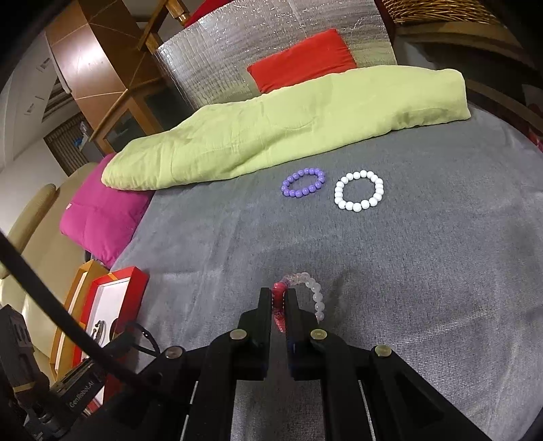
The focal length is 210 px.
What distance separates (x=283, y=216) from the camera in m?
0.26

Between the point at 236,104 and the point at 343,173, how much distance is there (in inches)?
19.09

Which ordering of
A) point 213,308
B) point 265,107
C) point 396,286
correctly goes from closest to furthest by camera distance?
point 396,286 → point 213,308 → point 265,107

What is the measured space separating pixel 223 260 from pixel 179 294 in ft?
0.26

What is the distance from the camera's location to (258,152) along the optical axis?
361 millimetres

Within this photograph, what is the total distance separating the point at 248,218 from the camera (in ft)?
0.93

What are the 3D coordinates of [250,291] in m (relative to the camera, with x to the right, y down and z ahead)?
(-0.024, 0.053, 0.202)

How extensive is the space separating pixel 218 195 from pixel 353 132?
268 millimetres

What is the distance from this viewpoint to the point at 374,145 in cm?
28.0

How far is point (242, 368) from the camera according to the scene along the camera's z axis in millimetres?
62

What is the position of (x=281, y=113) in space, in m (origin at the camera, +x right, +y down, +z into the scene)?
(0.011, -0.230, 0.332)

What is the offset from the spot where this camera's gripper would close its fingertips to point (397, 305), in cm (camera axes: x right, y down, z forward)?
(9.1, 1.3, 0.3)

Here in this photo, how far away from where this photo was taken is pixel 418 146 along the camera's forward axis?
0.24 metres

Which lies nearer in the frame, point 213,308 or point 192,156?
point 213,308

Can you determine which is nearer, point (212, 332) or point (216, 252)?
point (212, 332)

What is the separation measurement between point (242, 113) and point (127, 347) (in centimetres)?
43.2

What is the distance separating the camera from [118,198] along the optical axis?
454 mm

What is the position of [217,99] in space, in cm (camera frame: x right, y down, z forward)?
(-27.5, -66.6, 80.5)

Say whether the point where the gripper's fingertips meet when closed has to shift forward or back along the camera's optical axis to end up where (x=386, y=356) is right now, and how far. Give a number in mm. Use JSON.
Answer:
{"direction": "back", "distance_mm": 72}

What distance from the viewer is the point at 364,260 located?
0.557 feet

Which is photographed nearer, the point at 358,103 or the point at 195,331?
the point at 195,331

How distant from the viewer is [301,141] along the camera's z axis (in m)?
0.33

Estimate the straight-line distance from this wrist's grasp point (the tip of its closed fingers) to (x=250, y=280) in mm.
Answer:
87

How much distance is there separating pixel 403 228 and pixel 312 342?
0.506 feet

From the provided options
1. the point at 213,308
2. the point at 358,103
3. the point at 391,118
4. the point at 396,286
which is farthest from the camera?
the point at 358,103

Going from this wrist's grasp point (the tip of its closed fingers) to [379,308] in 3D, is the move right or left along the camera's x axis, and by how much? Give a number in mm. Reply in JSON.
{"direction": "right", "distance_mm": 78}

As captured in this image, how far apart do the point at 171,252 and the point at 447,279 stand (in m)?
0.37
